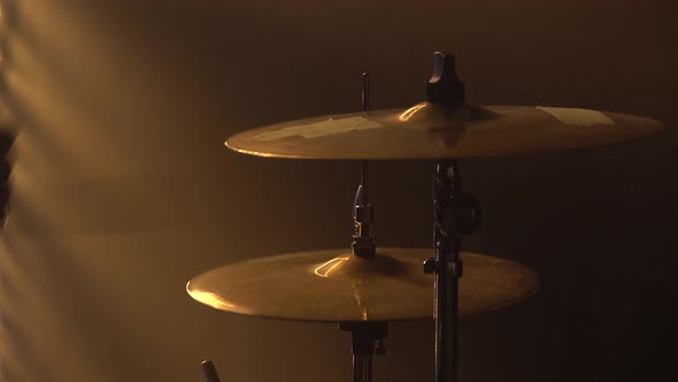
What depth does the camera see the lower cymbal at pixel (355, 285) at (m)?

Looks like 1.6 m.

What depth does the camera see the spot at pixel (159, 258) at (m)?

Looks like 2.2 m.

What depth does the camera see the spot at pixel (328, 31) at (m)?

Looks like 2.1 m.

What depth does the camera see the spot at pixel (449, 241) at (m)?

Looks like 1.5 m.

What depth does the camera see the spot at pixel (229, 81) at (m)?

Looks like 2.1 m.

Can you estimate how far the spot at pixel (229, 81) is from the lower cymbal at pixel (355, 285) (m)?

Estimated: 0.6 m.

